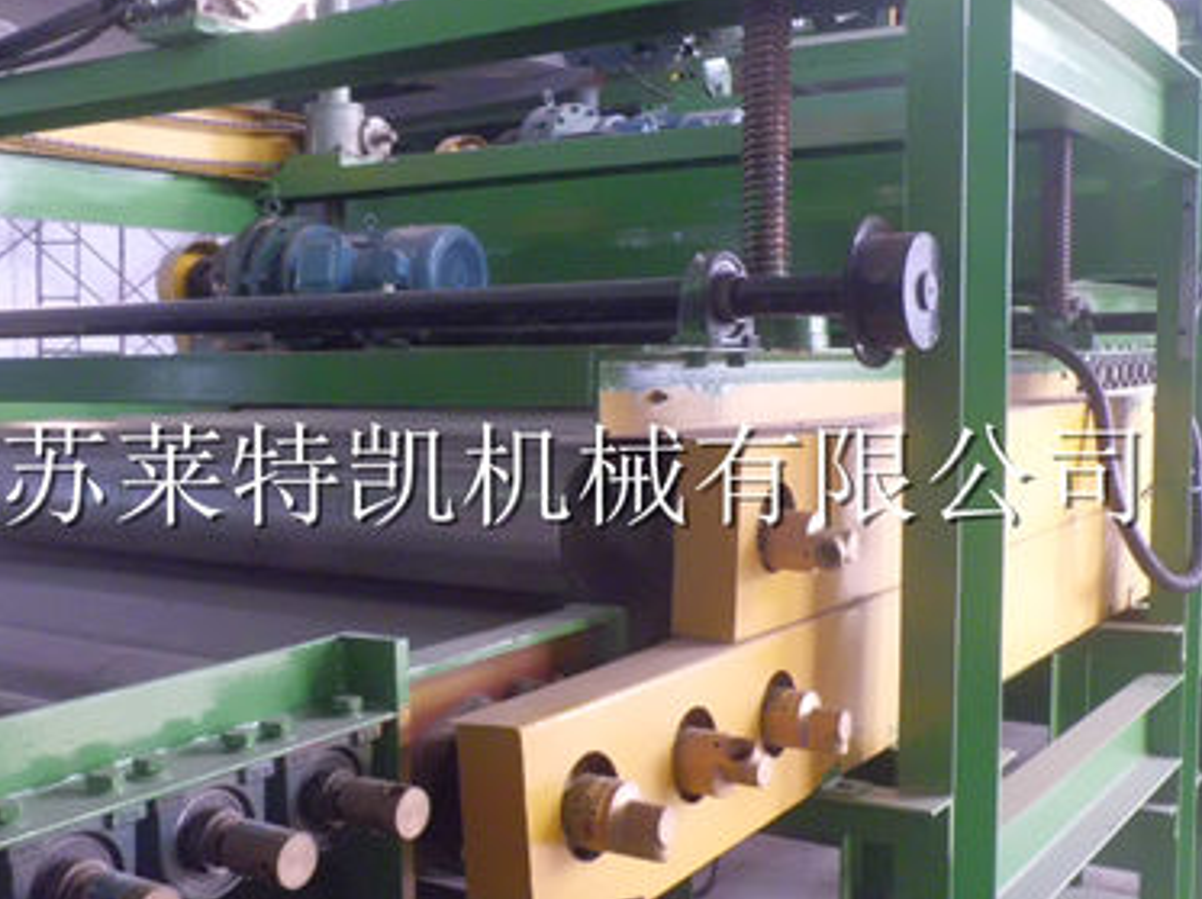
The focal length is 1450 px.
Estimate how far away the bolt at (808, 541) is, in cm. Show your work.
Opposite edges: (757, 541), (858, 541)
Physical size ~ 13.0 cm
Apparent size = 858 - 757 = 101 px
Depth = focal length * physical size / apparent size = 1450 * 13.0 / 101 = 186.6 cm
